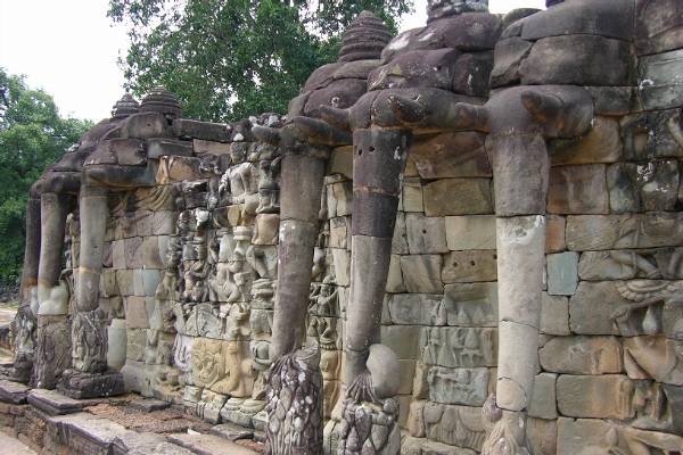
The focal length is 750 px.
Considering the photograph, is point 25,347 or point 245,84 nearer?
point 25,347

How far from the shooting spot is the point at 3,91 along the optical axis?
93.6ft

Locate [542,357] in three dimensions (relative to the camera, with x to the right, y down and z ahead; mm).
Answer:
(1424, 924, 5344)

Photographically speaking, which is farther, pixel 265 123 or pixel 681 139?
pixel 265 123

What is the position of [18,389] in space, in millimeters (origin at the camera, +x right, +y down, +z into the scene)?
(-4695, 2360, 10969)

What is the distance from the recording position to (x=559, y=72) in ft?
16.6

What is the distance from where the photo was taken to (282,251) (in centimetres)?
657

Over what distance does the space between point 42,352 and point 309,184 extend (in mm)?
6280

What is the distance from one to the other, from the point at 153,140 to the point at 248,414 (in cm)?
429

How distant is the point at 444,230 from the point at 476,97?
1.12m

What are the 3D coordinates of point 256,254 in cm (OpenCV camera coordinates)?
(-92, 29, 816)

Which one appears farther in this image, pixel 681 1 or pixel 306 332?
pixel 306 332

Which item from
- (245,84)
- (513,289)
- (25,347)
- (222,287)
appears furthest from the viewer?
(245,84)

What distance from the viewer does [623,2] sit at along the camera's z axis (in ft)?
16.9

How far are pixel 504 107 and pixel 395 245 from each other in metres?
1.85

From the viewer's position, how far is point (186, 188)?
383 inches

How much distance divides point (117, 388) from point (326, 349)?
14.4 ft

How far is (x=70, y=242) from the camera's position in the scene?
40.4 ft

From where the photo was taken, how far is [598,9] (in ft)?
16.6

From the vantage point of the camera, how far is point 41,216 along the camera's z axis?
11477 mm

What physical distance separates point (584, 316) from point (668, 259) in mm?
674

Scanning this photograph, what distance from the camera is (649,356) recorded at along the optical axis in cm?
498

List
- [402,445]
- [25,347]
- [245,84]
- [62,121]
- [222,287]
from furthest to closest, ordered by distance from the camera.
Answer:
[62,121], [245,84], [25,347], [222,287], [402,445]
